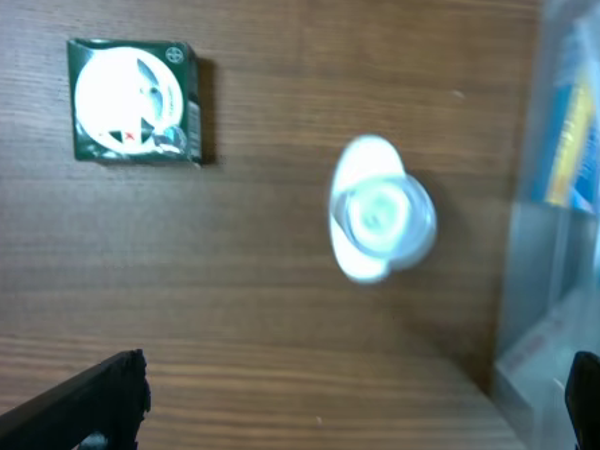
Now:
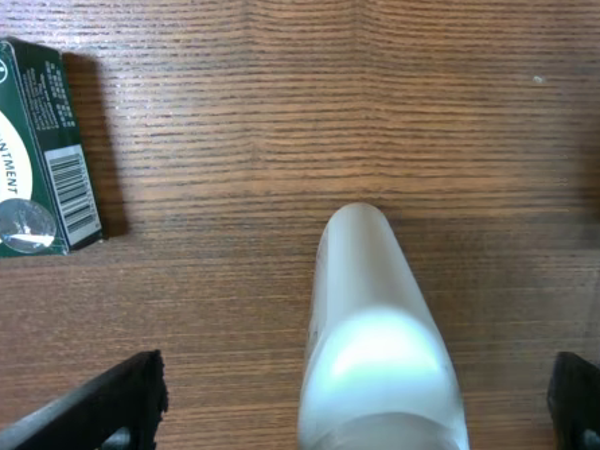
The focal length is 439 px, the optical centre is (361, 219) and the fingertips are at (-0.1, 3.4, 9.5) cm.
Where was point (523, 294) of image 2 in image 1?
[457, 224]
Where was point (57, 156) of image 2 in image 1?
[192, 106]
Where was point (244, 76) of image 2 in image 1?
[295, 78]
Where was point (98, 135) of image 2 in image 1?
[207, 103]
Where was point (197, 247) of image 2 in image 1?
[256, 175]
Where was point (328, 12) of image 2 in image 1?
[343, 49]
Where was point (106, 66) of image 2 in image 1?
[220, 66]
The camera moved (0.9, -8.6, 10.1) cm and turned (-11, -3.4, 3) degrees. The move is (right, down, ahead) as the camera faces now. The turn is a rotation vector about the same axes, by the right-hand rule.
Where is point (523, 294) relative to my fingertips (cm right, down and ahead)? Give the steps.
Same point in image 1: (457, 224)
Lens distortion: small
With the camera's turn undone = (457, 224) rotated by (11, 3.4, -3) degrees = (485, 132)
Parallax in y = 132 - 294 = -162 px
Pixels from centre = 132 - 219 = -87 px
Depth = (focal length * move down - pixels from centre * move ahead) / parallax = (439 * (-8.6) - (-87) * 10.1) / (-162) = (-3775.4 - (-878.7)) / (-162) = -2896.7 / (-162) = 17.9 cm
Right of the camera = (x - centre x) * depth / focal length = (523 - 361) * 17.9 / 439 = 6.6 cm
Down from the camera = (y - centre y) * depth / focal length = (294 - 219) * 17.9 / 439 = 3.1 cm
Offset = (right, down, depth) - fingertips = (6.6, 3.1, 17.9) - (-0.1, 3.4, 9.5) = (6.7, -0.3, 8.4) cm
Is that point where the fingertips would close? no
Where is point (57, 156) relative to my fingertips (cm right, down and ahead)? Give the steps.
Same point in image 1: (192, 106)
Lens distortion: small
With the camera's turn undone = (192, 106) rotated by (11, 3.4, -3) degrees = (203, 23)
Parallax in x = 203 - 57 = 146 px
Pixels from centre = 203 - 361 = -158 px
Depth = (focal length * move right - pixels from centre * move ahead) / parallax = (439 * 0.9 - (-158) * 10.1) / 146 = (395.1 - (-1595.8)) / 146 = 1990.9 / 146 = 13.6 cm
Right of the camera = (x - centre x) * depth / focal length = (57 - 361) * 13.6 / 439 = -9.4 cm
Down from the camera = (y - centre y) * depth / focal length = (156 - 219) * 13.6 / 439 = -2.0 cm
Offset = (right, down, depth) - fingertips = (-9.4, -2.0, 13.6) - (-0.1, 3.4, 9.5) = (-9.3, -5.4, 4.1) cm
Is that point where the fingertips would close? no
